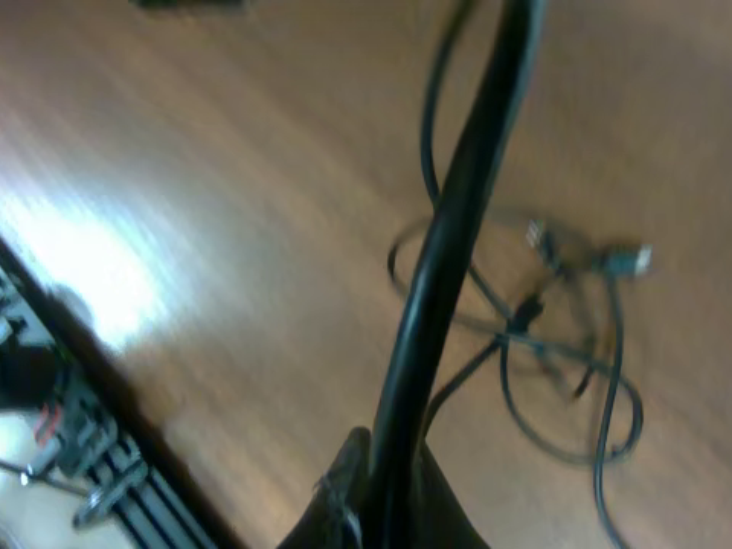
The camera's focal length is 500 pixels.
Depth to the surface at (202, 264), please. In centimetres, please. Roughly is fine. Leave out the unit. 50
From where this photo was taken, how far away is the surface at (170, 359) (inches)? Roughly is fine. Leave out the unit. 19
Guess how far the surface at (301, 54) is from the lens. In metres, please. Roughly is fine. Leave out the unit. 0.52
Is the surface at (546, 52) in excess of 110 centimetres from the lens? No
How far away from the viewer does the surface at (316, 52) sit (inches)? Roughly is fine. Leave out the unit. 20
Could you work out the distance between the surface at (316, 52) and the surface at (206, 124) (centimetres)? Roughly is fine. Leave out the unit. 14
